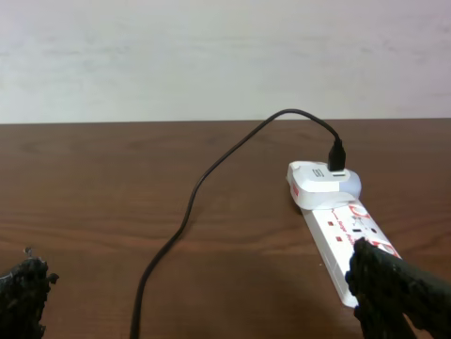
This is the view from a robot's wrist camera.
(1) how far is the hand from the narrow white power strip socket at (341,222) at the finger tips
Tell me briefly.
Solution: I'd put it at 27.1 centimetres.
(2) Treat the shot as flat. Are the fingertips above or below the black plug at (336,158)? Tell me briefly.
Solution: The fingertips appear below the black plug at (336,158) in the shot.
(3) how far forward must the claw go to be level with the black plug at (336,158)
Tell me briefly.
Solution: Roughly 23.2 centimetres.
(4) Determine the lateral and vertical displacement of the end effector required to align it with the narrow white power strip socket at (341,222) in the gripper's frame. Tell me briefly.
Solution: Shift 15.8 centimetres to the right and 11.0 centimetres down.
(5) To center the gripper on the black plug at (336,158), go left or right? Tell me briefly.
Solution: That's right.
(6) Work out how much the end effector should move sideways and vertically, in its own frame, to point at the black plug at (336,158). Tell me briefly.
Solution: Go 16.0 centimetres to the right and 5.6 centimetres down.
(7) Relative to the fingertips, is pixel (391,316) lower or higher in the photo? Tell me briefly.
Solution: In the photo, pixel (391,316) appears lower than the fingertips.
